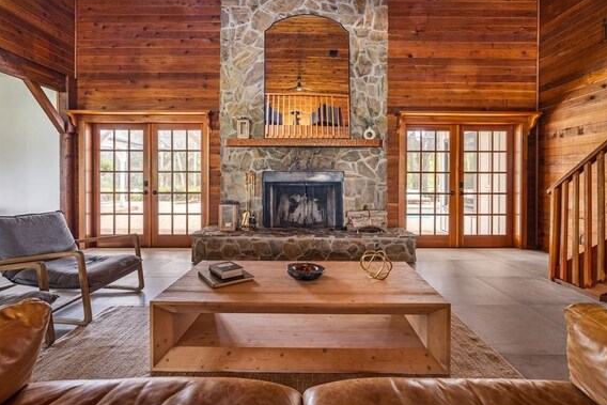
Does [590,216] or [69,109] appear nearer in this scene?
[590,216]

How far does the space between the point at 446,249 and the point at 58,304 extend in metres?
5.11

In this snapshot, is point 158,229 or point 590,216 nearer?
point 590,216

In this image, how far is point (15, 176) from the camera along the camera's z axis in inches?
214

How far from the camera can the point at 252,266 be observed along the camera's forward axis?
250 centimetres

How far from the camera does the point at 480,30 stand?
532 centimetres

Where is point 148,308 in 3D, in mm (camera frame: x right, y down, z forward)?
(-1334, 907, 2851)

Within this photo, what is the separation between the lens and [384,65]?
4992 millimetres

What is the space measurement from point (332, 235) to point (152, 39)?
428 cm

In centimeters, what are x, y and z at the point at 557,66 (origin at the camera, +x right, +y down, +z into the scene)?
(383, -205, 495)

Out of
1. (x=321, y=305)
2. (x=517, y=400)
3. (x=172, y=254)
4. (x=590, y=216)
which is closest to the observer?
(x=517, y=400)

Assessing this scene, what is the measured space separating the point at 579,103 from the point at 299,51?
4.00 metres

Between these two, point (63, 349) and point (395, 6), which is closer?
point (63, 349)

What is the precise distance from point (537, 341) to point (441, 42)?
4731 mm

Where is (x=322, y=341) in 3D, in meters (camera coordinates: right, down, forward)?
(0.11, 0.84, 2.00)

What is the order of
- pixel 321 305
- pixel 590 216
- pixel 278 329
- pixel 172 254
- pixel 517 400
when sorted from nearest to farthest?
pixel 517 400
pixel 321 305
pixel 278 329
pixel 590 216
pixel 172 254

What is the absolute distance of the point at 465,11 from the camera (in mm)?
5309

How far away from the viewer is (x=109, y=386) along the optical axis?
104 centimetres

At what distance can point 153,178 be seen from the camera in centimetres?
553

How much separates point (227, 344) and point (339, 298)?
722 mm

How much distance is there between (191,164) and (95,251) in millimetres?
1979

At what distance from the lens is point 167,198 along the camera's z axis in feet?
18.3

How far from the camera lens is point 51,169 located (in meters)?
5.49
